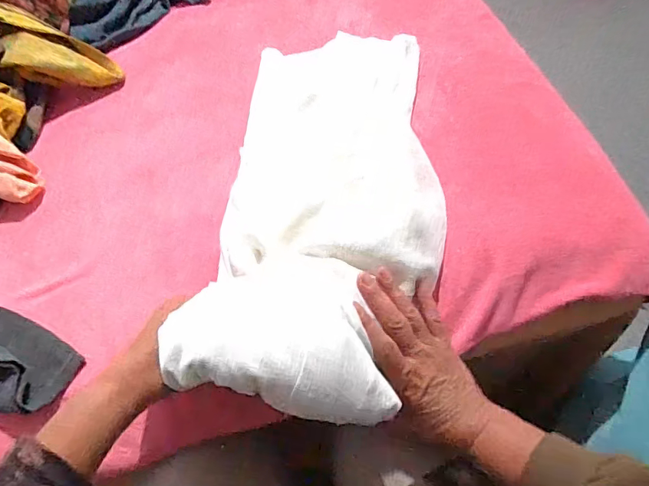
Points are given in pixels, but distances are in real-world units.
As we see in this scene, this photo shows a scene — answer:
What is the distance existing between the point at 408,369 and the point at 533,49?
1738mm

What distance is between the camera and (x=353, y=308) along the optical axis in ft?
1.369

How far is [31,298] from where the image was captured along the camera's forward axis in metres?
0.508

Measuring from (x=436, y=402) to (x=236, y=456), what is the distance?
209mm

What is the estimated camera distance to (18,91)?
637 millimetres

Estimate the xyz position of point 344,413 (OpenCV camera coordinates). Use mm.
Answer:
(16, 134, 381)

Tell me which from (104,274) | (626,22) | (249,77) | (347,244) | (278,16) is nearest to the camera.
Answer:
(347,244)

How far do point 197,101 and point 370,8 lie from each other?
31.0 centimetres

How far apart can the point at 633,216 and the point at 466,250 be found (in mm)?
206

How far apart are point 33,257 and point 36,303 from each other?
0.203ft

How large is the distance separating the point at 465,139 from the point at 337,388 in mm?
349

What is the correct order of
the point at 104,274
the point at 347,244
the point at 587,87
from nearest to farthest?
the point at 347,244 → the point at 104,274 → the point at 587,87

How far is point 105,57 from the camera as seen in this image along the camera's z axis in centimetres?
69.6

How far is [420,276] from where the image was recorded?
18.63 inches

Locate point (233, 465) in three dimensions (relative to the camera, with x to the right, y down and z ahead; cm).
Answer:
(-9.1, 22.3, 48.4)

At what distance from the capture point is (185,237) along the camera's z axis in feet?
1.798

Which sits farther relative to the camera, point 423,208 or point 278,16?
point 278,16

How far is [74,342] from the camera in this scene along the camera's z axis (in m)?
0.482

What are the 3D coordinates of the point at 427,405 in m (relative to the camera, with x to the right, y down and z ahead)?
(0.092, 0.144, 0.430)

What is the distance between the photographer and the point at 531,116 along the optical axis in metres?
0.607

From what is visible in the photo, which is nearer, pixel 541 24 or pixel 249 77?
pixel 249 77

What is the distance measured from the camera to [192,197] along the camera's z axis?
0.581 m

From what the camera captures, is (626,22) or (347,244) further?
(626,22)
